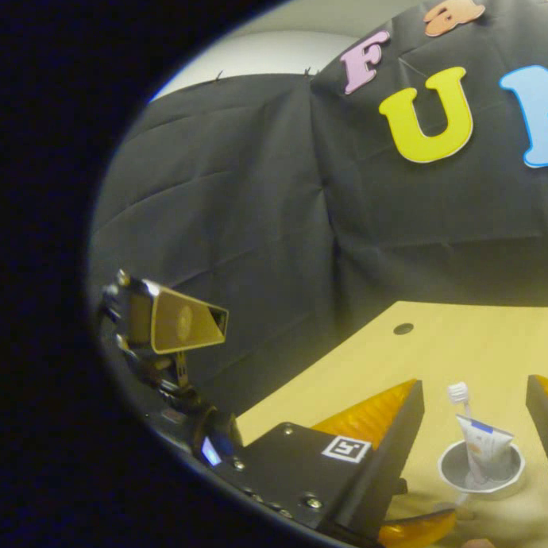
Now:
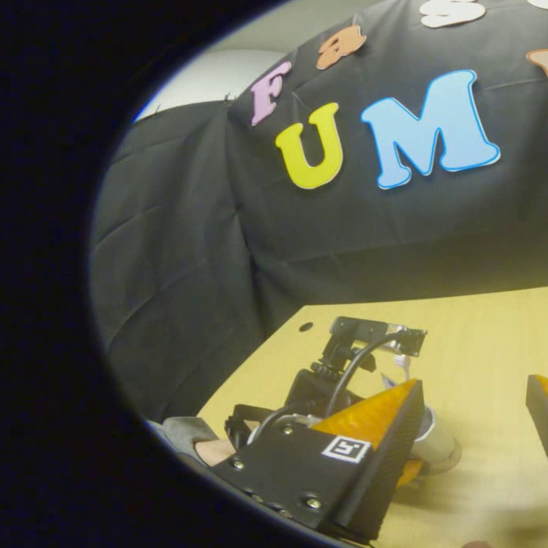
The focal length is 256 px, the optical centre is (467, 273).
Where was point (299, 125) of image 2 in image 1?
[412, 90]
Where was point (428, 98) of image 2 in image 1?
out of view
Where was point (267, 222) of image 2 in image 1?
[360, 199]
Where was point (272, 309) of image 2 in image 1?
[351, 301]
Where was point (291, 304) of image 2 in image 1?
[380, 298]
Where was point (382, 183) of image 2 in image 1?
[530, 160]
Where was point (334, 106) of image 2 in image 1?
[460, 70]
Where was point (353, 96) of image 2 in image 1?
[484, 62]
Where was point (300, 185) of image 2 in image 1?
[411, 158]
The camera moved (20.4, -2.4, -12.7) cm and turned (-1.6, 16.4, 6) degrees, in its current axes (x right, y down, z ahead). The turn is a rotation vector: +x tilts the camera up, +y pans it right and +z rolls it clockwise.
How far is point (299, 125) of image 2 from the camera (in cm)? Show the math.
Same point in image 1: (412, 90)
Lens distortion: too large to triangulate
Estimated depth ≈ 59.1 cm
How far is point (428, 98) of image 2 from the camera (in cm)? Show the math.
Same point in image 1: out of view, so can't triangulate
Estimated depth ≈ 48.2 cm
